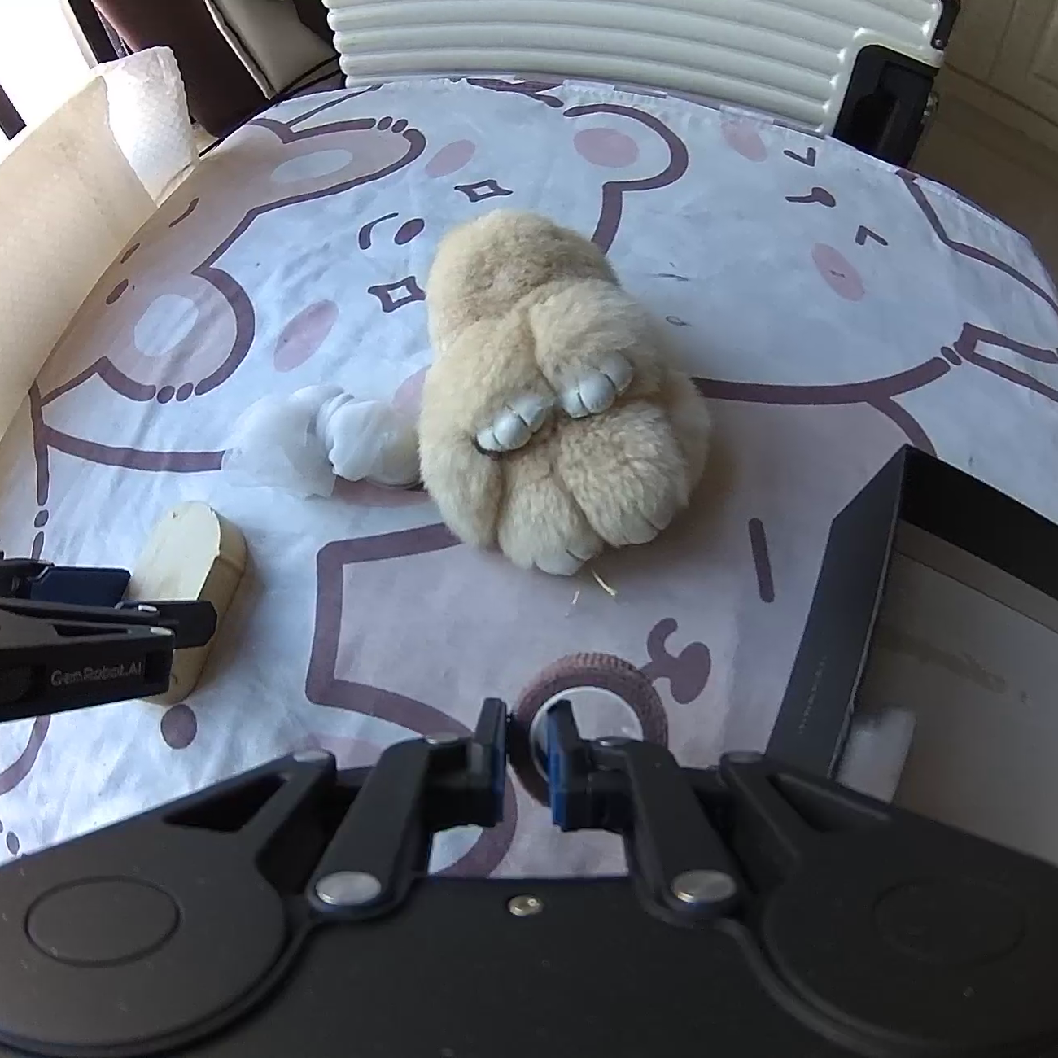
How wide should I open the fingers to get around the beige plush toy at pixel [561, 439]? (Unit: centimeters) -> 9.9 cm
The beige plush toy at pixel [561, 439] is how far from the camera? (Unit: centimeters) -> 20.9 cm
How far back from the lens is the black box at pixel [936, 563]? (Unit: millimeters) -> 224 mm
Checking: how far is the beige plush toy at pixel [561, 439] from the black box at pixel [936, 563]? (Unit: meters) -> 0.174 m
